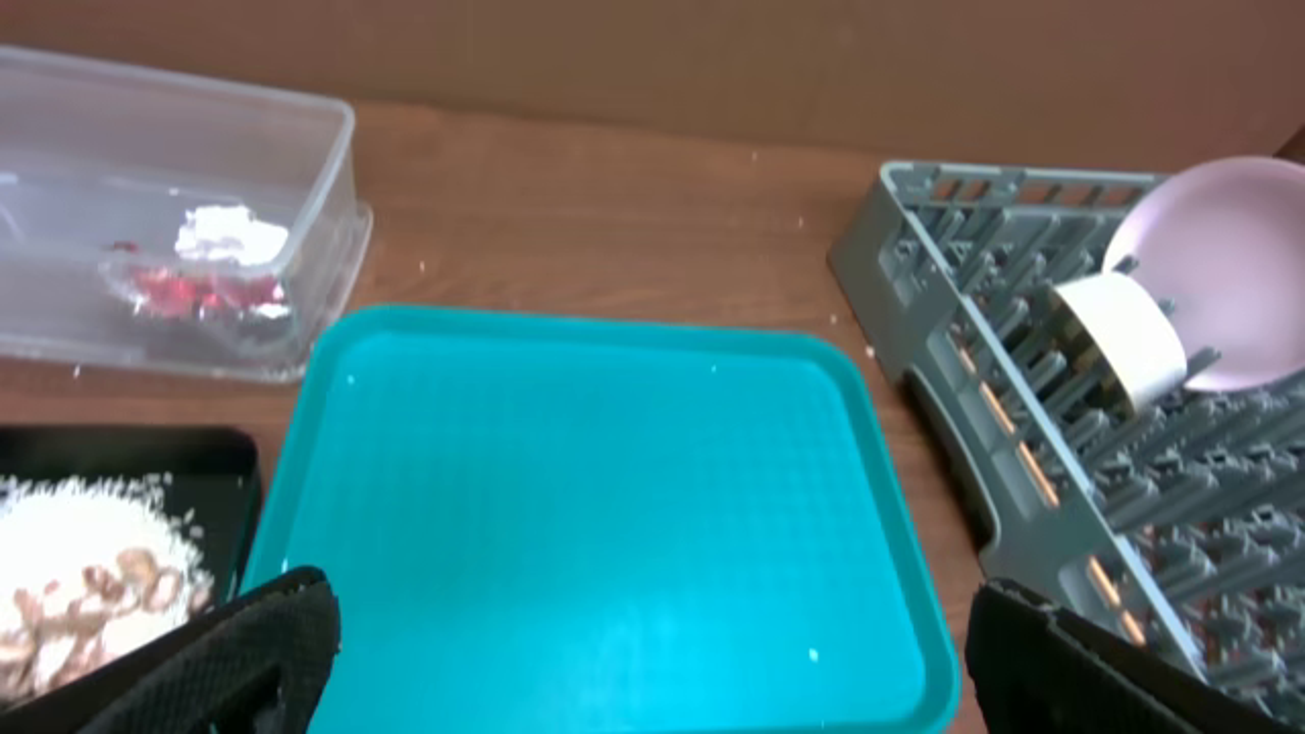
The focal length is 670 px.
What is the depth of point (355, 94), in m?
0.667
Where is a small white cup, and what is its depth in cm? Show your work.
Position in the image: (1112, 306)
Edges: (1082, 279), (1170, 388)
Size in the image = sqrt((1170 - 1082)^2 + (388 - 279)^2) = 140 px
Actual size ≈ 10.2 cm
Depth = focal length * actual size / size in the image = 670 * 10.2 / 140 = 48.8 cm
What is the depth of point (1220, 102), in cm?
79.4
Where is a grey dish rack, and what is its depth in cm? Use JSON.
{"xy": [1134, 506], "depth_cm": 43.0}
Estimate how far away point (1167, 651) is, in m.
0.347
